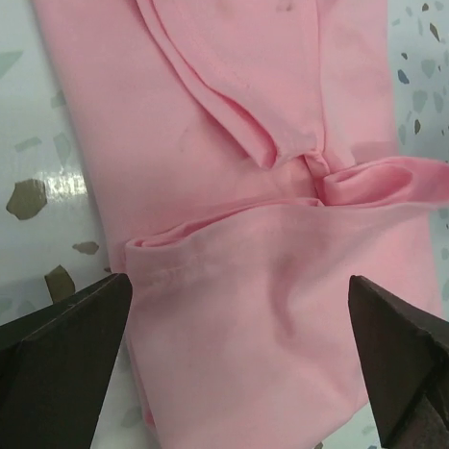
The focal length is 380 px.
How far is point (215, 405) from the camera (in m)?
0.20
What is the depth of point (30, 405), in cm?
8.2
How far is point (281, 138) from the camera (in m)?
0.21
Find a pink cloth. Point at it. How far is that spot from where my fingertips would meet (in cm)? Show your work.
Where the fingertips would meet: pixel (238, 283), depth: about 14.8 cm
Pink cloth: pixel (232, 110), depth: about 20.4 cm
Forward = object depth - fingertip depth = 20.4 - 14.8 = 5.6 cm
Right of the fingertips: about -0.6 cm
Down from the fingertips: about -8.5 cm
Distance = sqrt(forward^2 + right^2 + down^2) = sqrt(5.6^2 + (-0.6)^2 + (-8.5)^2) = 10.2 cm
